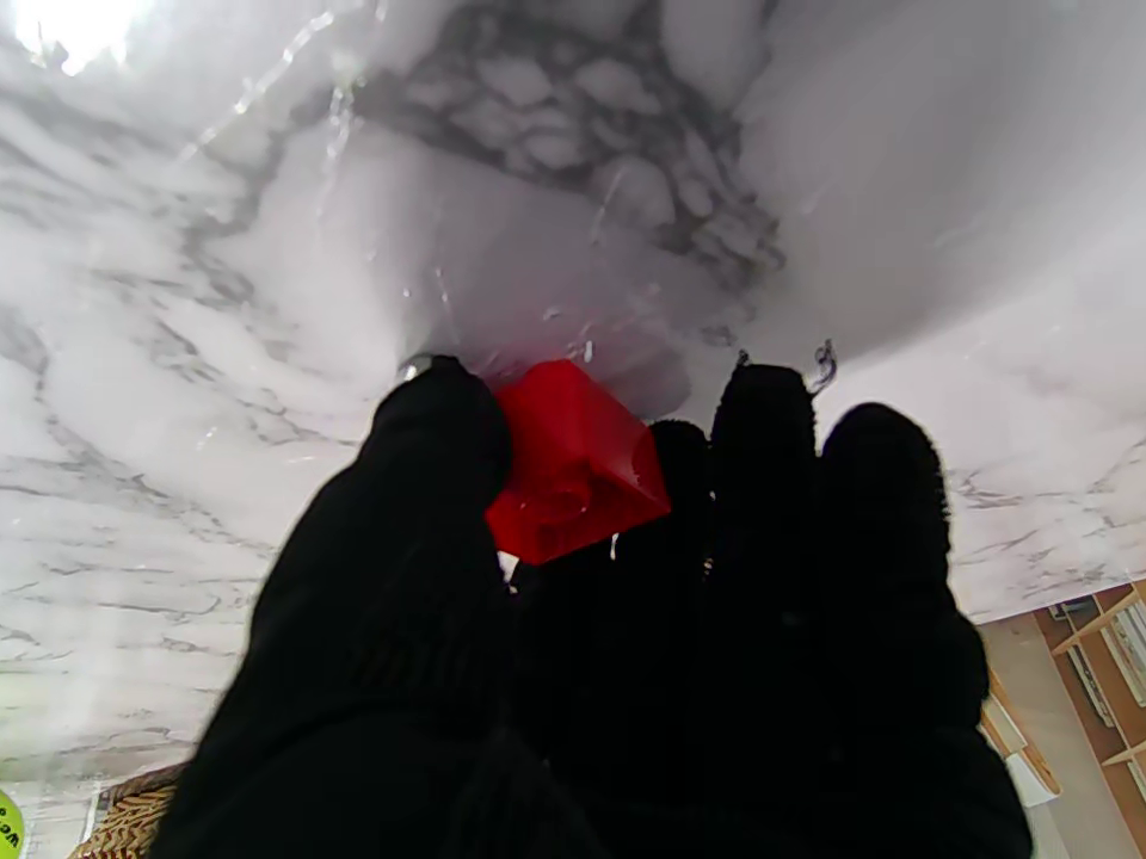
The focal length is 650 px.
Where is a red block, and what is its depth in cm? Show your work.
Location: (583, 490)
Endpoints: (527, 372), (594, 542)
Size in pixels = √((594 − 527)² + (542 − 372)²) = 183 px
Real size ≈ 3.4 cm
Distance = focal length × real size ÷ size in pixels = 650 × 3.4 ÷ 183 = 12.1 cm
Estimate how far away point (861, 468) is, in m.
0.10
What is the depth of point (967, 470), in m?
0.20
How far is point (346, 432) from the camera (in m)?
0.12
